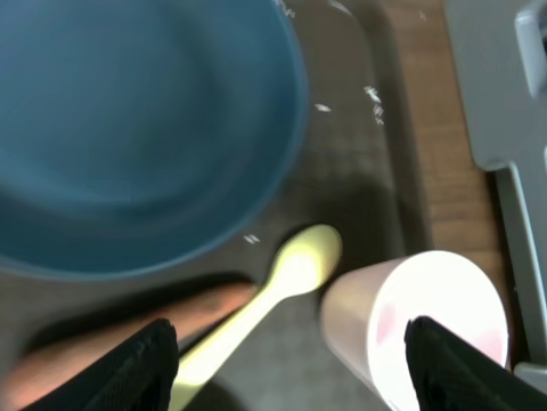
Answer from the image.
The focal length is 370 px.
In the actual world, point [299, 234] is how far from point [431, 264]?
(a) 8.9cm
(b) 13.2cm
a

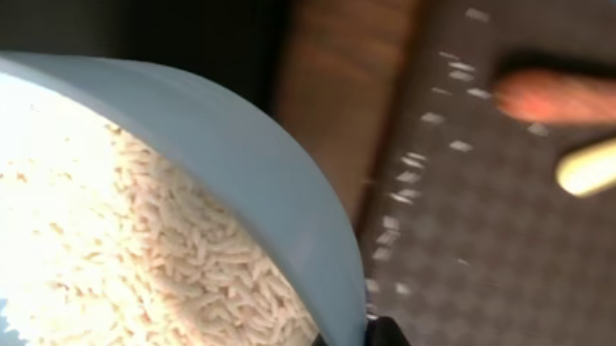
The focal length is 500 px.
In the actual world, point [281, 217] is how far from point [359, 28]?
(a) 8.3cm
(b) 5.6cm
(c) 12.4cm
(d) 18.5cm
d

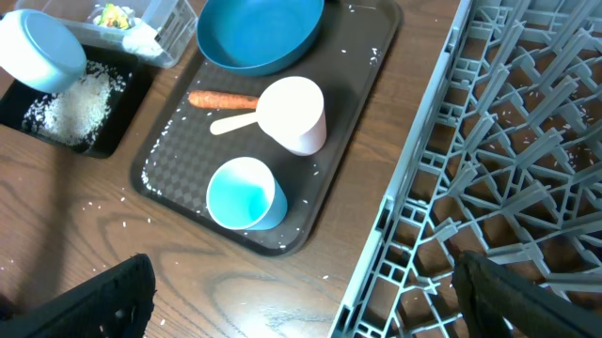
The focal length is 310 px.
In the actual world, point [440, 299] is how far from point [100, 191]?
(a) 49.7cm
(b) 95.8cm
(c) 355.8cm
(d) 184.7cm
a

